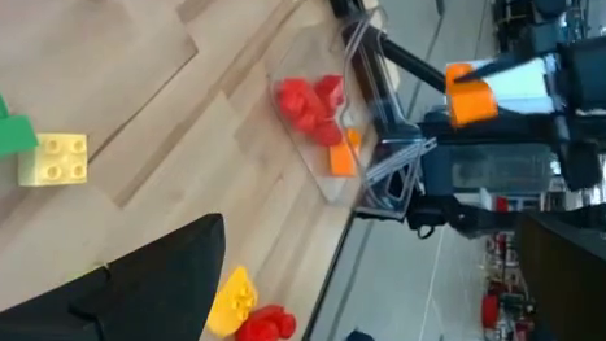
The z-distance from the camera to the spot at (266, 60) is 0.5 metres.
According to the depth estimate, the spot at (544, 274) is 0.1 metres from the camera.
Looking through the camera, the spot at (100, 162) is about 0.3 metres away.
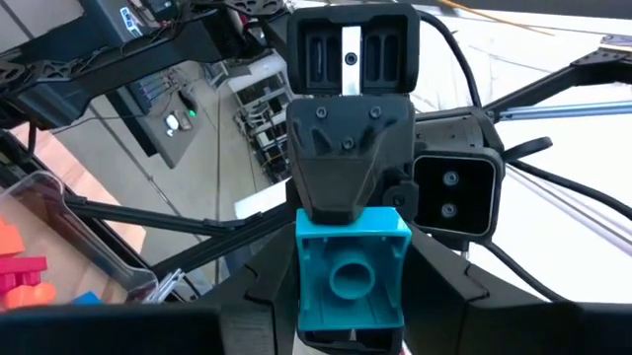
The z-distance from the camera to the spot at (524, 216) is 2.9 metres.
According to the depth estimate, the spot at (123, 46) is 0.4 metres from the camera.
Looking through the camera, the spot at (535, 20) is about 1.3 metres away.
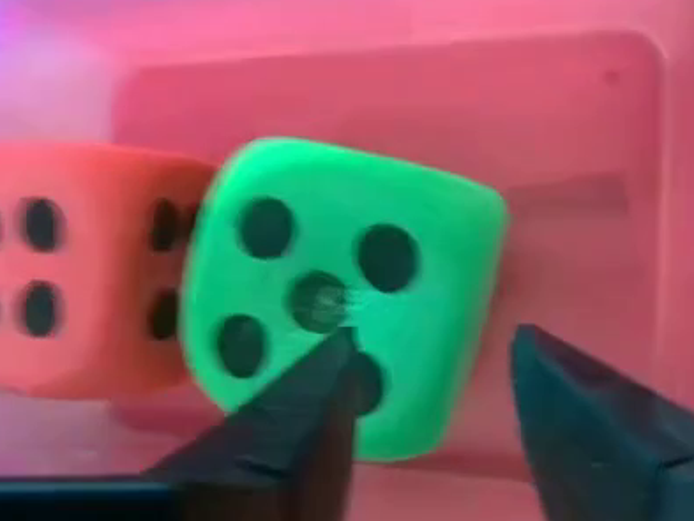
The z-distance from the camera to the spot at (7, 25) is 0.2 metres.
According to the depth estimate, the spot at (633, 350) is 0.2 metres from the camera.
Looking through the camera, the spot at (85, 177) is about 0.2 metres away.
